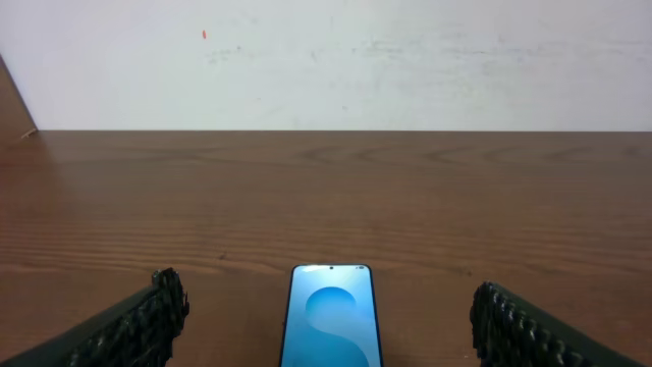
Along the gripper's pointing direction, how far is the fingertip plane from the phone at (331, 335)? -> 11.0cm.
